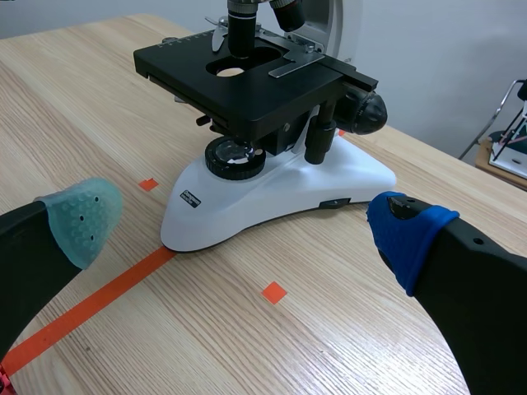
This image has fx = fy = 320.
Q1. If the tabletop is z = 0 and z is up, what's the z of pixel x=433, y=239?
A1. 239 mm

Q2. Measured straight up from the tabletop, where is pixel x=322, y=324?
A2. 0 mm

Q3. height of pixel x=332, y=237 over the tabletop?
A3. 0 mm

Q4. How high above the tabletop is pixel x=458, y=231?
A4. 246 mm

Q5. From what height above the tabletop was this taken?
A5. 305 mm

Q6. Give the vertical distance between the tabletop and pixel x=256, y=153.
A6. 86 mm

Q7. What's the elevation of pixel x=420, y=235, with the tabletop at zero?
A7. 237 mm

